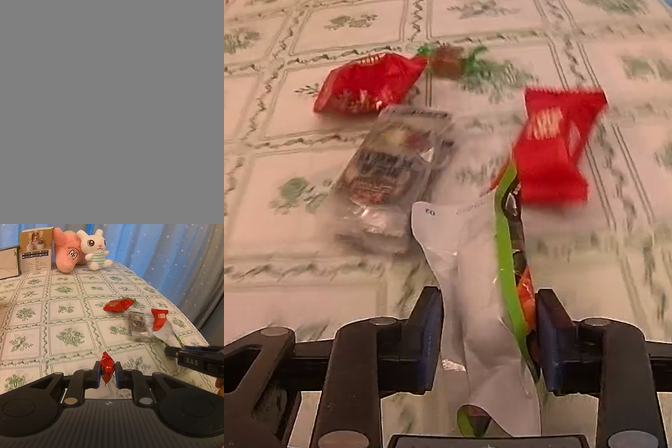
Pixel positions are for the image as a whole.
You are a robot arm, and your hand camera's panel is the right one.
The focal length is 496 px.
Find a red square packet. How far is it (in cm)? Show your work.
Position in the image: (555, 147)
Endpoints: (517, 138), (584, 151)
Size in pixels = √((584 − 517)² + (151 − 138)²) = 68 px
Physical size ≈ 3.1 cm
Distance from the camera = focal length × physical size ÷ size in pixels = 496 × 3.1 ÷ 68 = 22.6 cm
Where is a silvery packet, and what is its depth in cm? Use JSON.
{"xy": [396, 168], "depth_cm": 21.5}
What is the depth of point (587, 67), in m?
0.305
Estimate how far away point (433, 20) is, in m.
0.349
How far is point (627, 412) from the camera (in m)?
0.064
